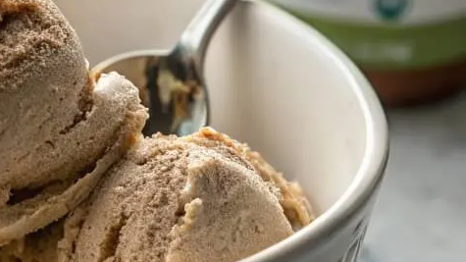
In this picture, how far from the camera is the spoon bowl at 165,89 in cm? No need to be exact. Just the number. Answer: 50
